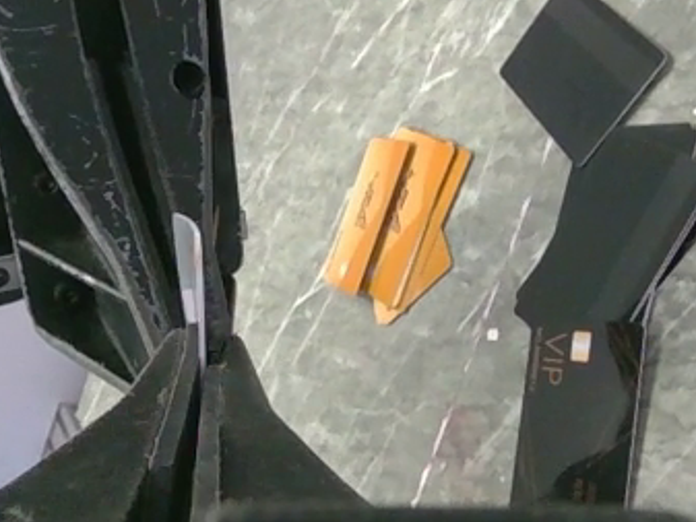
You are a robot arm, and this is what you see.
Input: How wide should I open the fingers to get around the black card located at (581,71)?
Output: 0.052 m
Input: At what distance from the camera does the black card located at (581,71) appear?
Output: 0.375 m
